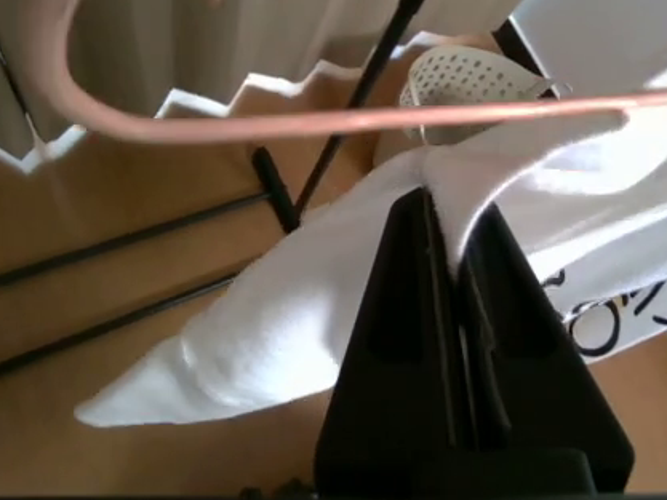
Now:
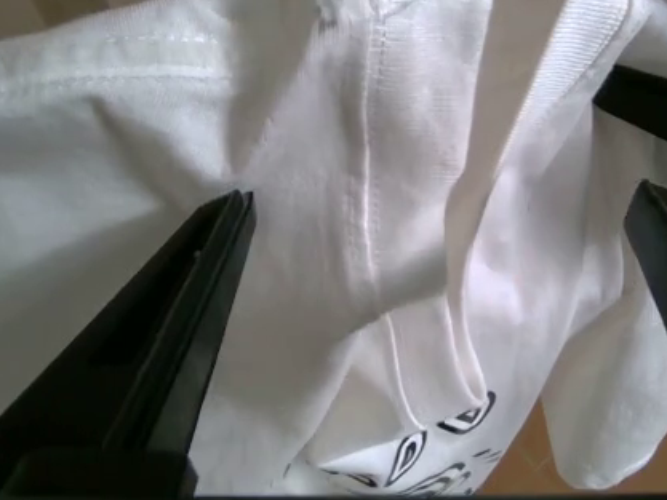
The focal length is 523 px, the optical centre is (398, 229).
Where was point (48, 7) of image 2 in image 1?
out of view
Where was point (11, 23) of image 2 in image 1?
out of view
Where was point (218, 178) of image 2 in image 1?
out of view
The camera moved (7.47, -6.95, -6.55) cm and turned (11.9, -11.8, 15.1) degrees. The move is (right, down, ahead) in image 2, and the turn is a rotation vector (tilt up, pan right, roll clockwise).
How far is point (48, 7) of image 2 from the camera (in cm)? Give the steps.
Same point in image 1: out of view, so can't triangulate
Estimated depth ≈ 64.9 cm
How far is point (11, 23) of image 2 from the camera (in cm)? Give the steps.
Same point in image 1: out of view, so can't triangulate
Estimated depth ≈ 63.7 cm
